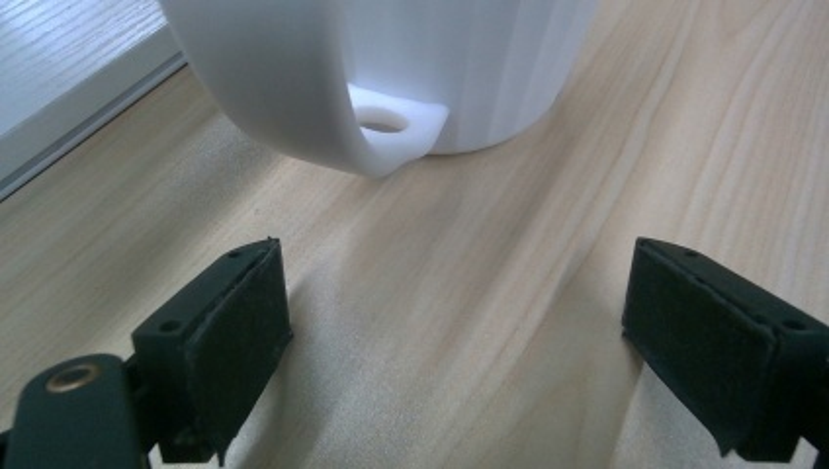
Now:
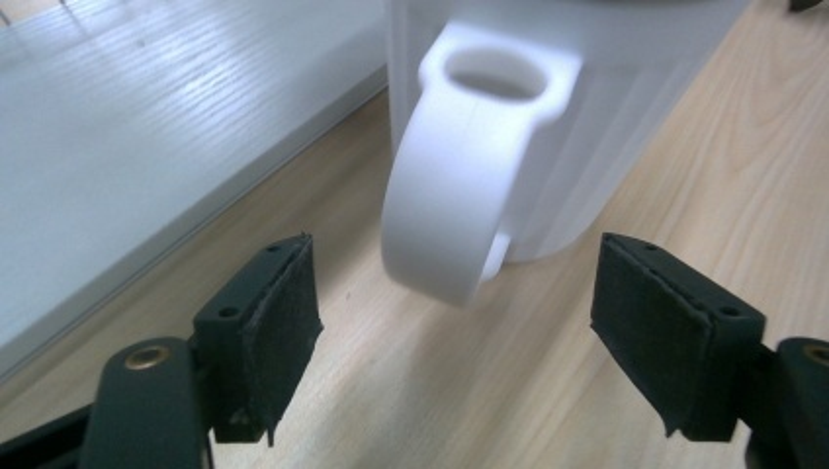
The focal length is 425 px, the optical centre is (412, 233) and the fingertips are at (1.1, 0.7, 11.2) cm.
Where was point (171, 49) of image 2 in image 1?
out of view
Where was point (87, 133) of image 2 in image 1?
out of view
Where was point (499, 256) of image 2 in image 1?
[428, 133]
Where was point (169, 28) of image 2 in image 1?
out of view
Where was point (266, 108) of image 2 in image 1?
[124, 7]
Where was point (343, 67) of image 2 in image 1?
out of view
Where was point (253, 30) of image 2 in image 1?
out of view
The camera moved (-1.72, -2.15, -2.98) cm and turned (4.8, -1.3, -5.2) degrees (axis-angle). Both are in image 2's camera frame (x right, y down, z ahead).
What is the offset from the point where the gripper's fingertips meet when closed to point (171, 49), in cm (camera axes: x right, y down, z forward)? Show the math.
Same point in image 1: out of view, so can't triangulate
Estimated depth ≈ 19.3 cm
Right of the camera ≈ -11.1 cm
Down from the camera ≈ -8.5 cm
From the fingertips = (right, down, depth) - fingertips = (-11.1, -8.5, 19.3) - (1.1, 0.7, 11.2) = (-12.2, -9.2, 8.1) cm
Between the fingers? no
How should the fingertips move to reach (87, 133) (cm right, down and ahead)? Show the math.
Same point in image 1: out of view, so can't triangulate
Estimated depth ≈ 16.2 cm
Right of the camera ≈ -12.6 cm
Down from the camera ≈ -3.9 cm
From the fingertips = (right, down, depth) - fingertips = (-12.6, -3.9, 16.2) - (1.1, 0.7, 11.2) = (-13.7, -4.6, 5.0) cm
Between the fingers? no
